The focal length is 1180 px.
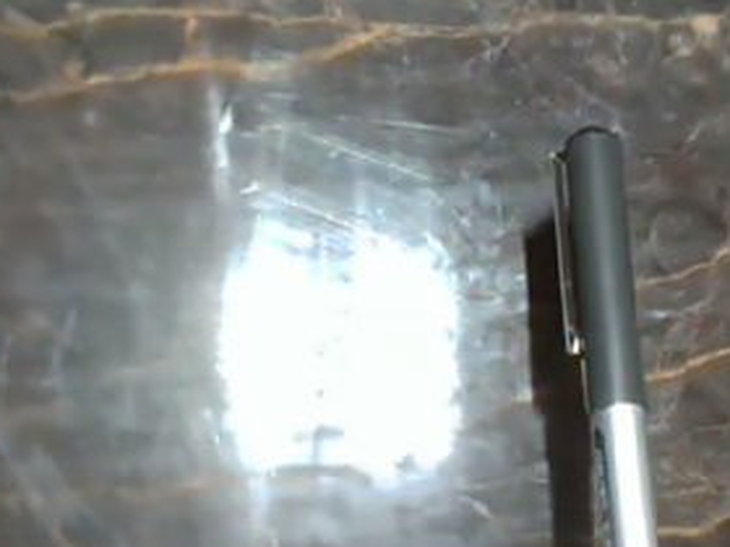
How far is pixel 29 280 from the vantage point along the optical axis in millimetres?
284

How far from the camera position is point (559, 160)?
28.6cm

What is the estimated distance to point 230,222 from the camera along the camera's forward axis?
0.942 feet

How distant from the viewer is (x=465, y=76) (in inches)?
11.59

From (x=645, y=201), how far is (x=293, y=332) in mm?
92

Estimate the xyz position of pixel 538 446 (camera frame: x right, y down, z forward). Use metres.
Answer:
(0.042, 0.042, 0.280)

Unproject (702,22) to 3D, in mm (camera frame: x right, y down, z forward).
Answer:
(85, -63, 298)

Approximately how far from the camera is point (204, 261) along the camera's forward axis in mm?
285

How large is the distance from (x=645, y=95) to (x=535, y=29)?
0.03 metres

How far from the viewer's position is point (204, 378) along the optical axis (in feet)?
0.92

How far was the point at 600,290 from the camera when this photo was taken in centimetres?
21.4

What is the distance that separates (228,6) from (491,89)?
67mm

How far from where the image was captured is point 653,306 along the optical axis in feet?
0.94

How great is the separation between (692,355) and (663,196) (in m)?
0.04

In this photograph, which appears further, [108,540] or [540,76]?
[540,76]

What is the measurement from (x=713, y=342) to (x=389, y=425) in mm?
82

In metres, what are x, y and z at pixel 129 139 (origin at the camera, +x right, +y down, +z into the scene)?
(-0.056, -0.032, 0.290)

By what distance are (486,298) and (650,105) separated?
0.06 m

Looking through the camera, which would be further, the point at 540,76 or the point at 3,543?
the point at 540,76

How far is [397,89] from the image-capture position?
11.56 inches
